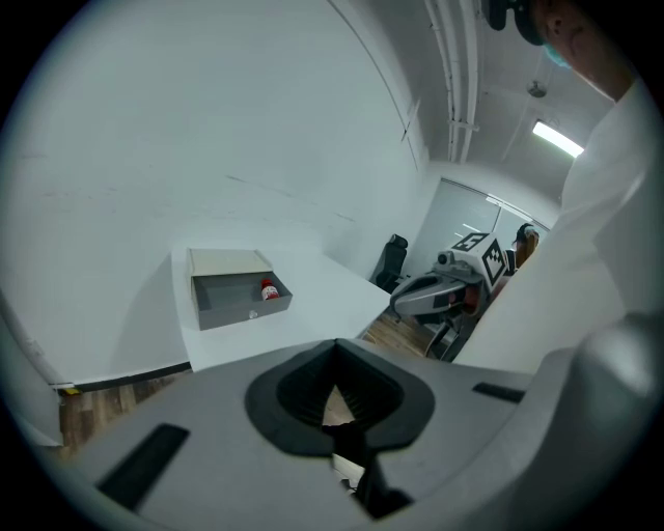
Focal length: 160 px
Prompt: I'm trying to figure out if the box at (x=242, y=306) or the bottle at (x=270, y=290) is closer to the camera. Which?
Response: The box.

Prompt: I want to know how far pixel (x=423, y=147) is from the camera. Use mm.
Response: 1758mm.

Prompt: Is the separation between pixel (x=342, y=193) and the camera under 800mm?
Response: No.

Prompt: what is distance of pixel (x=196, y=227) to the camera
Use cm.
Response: 45.1cm.

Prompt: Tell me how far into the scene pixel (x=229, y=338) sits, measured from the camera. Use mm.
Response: 271mm.

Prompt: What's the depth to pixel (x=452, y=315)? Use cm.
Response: 20.7cm.

